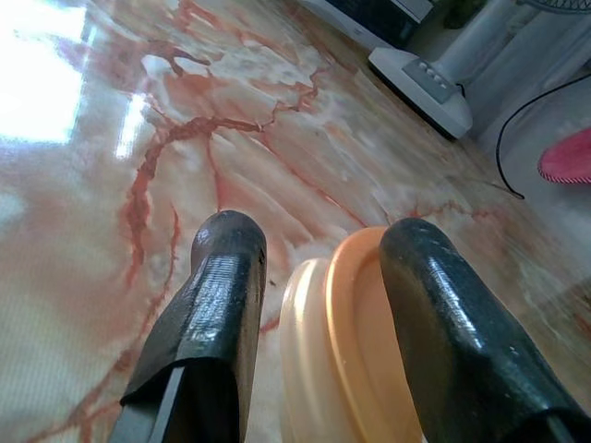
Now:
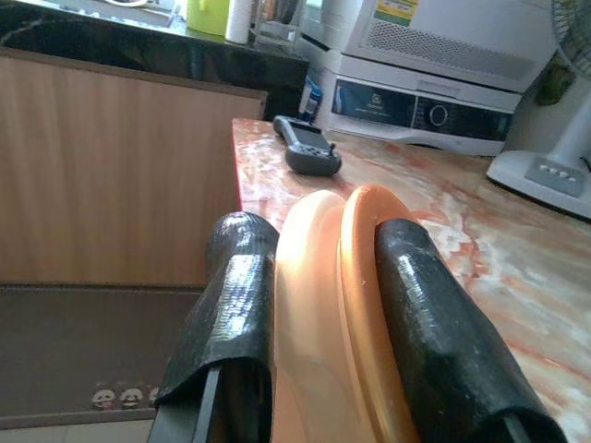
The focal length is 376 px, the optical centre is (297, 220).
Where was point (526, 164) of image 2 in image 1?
[409, 59]
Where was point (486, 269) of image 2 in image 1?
[312, 111]
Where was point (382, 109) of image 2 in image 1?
out of view
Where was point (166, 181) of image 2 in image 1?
out of view
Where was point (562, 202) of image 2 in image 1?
[426, 106]
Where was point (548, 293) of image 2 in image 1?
[368, 155]
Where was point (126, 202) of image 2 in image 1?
out of view
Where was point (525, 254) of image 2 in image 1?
[366, 123]
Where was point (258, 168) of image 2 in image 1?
out of view
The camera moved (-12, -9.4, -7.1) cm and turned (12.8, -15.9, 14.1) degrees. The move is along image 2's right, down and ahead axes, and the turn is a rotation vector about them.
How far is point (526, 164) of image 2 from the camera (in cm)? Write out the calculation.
Match in image 1: (409, 59)
Lens distortion: small
Corrected for the turn = (409, 59) rotated by (-12.8, 15.9, -14.1) degrees = (484, 103)
Parallax in y = 103 - 164 = -61 px
Pixels from centre = 103 - 220 = -117 px
Depth = (focal length * move down - pixels from centre * move ahead) / parallax = (376 * (-9.4) - (-117) * (-7.1)) / (-61) = (-3534.4 - 830.7) / (-61) = -4365.1 / (-61) = 71.6 cm
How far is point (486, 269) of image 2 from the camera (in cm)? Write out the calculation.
Match in image 1: (312, 111)
Lens distortion: small
Corrected for the turn = (312, 111) rotated by (-12.8, 15.9, -14.1) degrees = (400, 182)
Parallax in y = 182 - 269 = -87 px
Pixels from centre = 182 - 220 = -38 px
Depth = (focal length * move down - pixels from centre * move ahead) / parallax = (376 * (-9.4) - (-38) * (-7.1)) / (-87) = (-3534.4 - 269.8) / (-87) = -3804.2 / (-87) = 43.7 cm
